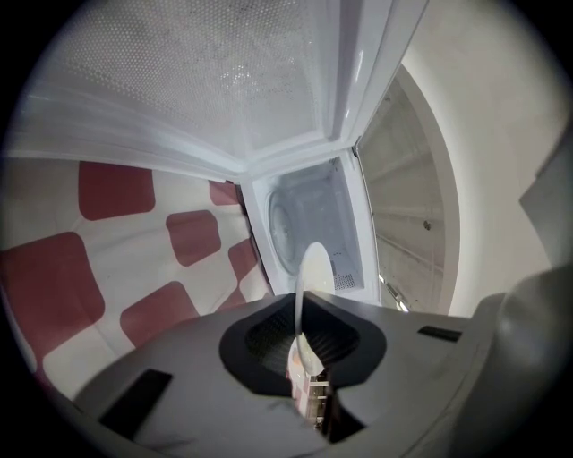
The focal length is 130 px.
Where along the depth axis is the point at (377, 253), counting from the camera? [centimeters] 23.9
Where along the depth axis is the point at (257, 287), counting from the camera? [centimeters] 27.3
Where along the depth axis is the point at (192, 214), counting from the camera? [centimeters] 16.0
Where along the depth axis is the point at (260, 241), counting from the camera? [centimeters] 27.1
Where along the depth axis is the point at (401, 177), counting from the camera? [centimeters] 241.1
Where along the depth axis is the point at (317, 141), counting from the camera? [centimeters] 17.5
